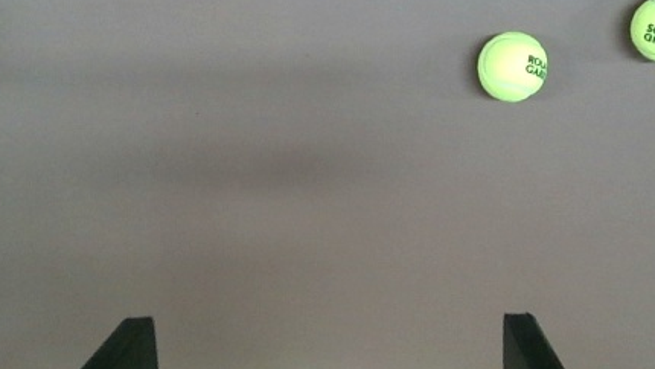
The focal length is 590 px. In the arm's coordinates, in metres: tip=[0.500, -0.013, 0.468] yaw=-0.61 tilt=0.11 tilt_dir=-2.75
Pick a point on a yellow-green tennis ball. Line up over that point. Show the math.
Yellow-green tennis ball: pixel (512, 63)
Spot straight below the gripper: (381, 73)
Gap right in the picture ≈ 0.127 m
Gap up in the picture ≈ 0.018 m
Picture right, in the arm's axes = (cos(yaw), sin(yaw)) = (cos(-0.61), sin(-0.61)) = (0.820, -0.573)
Picture up, in the arm's axes = (-sin(yaw), cos(yaw)) = (0.573, 0.820)
Move = gap right · picture right + gap up · picture up = 0.127 · (0.820, -0.573) + 0.018 · (0.573, 0.820) = (0.114, -0.058) m
Goal = tip + move = (0.500, -0.013) + (0.114, -0.058) = (0.614, -0.071) m
Length of the move = √(0.114² + (-0.058)²) = 0.128 m
Lined up to begin with (within 0.02 m)? 0.128 ≥ 0.02, so no
